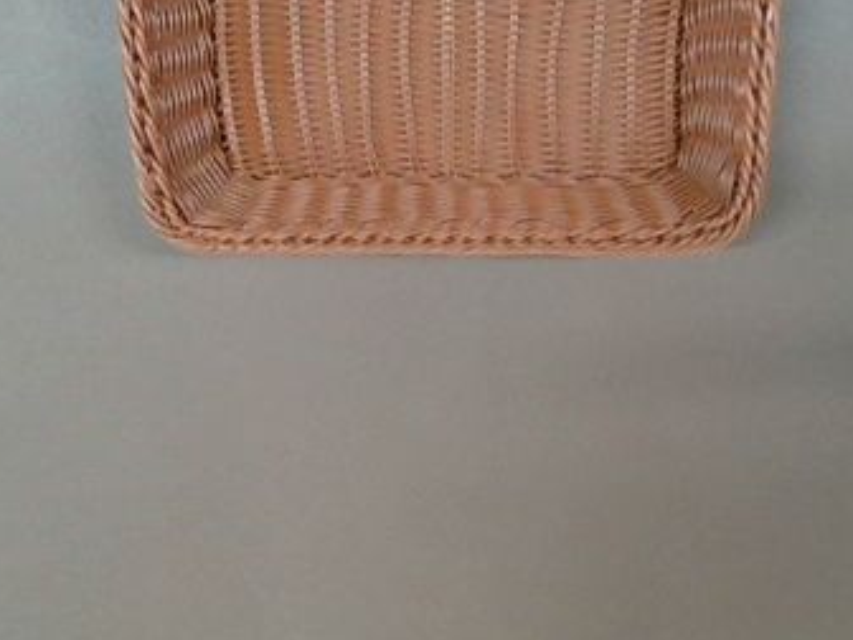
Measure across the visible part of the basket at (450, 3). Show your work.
Real size ≈ 34.1 cm
Edge pixels: (120, 6), (775, 6)
Size in the image = 775 - 120 = 655 px
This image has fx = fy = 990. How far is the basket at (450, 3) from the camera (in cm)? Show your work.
Depth = focal length × real size / size in the image = 990 × 34.1 / 655 = 51.5 cm
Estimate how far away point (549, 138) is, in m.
0.59
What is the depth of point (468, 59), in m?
0.58
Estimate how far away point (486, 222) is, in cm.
56.1
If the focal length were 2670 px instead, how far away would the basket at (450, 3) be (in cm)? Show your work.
Depth = focal length × real size / size in the image = 2670 × 34.1 / 655 = 139.0 cm
